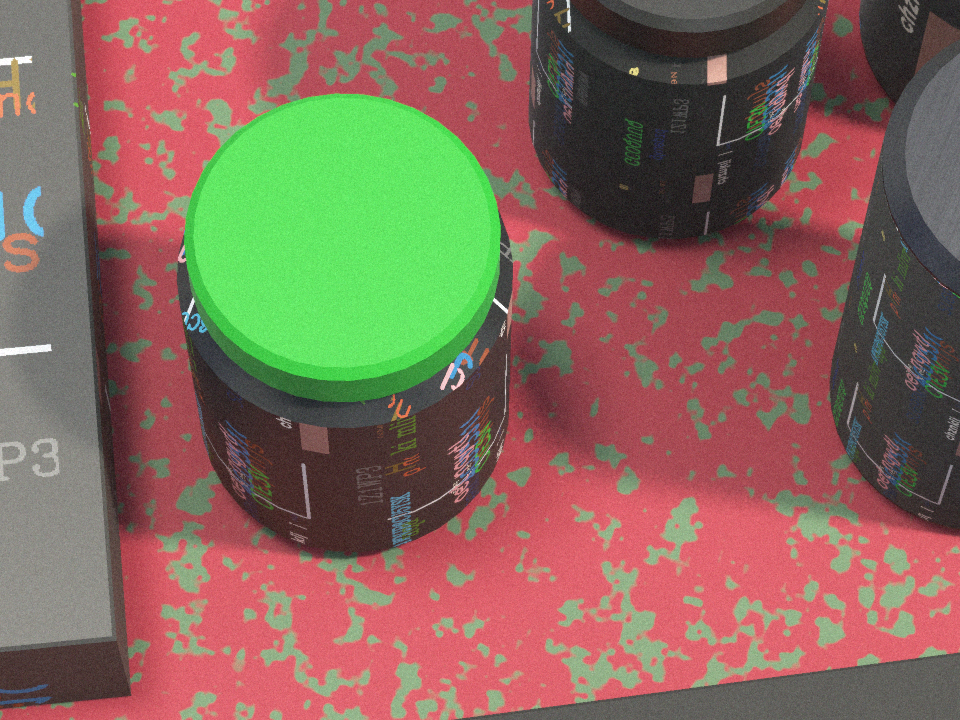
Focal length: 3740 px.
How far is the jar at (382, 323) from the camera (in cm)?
75.3
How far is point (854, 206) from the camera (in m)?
0.85
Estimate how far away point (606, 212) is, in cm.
83.8
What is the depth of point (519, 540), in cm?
82.1
